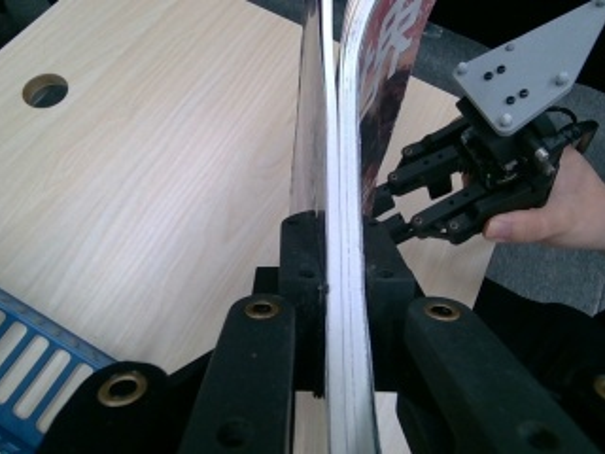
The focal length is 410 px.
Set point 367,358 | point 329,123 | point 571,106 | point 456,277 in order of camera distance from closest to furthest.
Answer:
point 367,358 < point 329,123 < point 456,277 < point 571,106

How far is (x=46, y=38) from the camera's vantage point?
0.486 metres

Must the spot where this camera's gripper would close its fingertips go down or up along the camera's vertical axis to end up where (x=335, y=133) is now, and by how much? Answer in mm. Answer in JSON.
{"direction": "up", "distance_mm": 28}

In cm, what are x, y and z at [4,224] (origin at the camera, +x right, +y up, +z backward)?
(-29.1, 0.3, -39.2)

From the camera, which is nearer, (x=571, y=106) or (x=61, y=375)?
(x=61, y=375)

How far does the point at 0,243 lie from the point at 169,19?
32.8 centimetres

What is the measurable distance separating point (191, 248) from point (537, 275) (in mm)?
1021

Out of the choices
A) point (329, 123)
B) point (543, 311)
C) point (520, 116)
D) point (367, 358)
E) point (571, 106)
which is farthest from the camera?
point (571, 106)

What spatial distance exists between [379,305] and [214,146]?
39.4 centimetres

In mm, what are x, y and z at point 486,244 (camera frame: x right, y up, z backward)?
(190, -19, -427)

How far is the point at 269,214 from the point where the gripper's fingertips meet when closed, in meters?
0.310

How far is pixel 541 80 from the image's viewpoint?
0.680 ft

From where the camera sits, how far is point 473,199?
25.6cm

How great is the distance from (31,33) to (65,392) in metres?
0.423

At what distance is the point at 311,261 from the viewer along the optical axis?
8.9 cm

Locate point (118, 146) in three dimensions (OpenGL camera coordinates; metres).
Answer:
(-0.198, 0.086, -0.436)

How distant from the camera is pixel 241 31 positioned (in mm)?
515

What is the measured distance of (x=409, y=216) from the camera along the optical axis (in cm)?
43.3

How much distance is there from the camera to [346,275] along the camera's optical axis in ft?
0.261

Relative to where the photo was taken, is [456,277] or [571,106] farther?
[571,106]

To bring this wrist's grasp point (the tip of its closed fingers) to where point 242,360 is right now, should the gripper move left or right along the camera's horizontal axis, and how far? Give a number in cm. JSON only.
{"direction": "left", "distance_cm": 1.6}

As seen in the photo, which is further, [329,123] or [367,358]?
[329,123]

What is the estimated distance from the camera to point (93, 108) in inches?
17.79

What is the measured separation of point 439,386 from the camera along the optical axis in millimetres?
62

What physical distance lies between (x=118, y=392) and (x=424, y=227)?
0.758 feet

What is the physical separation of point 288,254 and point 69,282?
358 mm

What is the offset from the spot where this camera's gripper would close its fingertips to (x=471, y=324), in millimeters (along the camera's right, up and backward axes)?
(22, -9, 42)
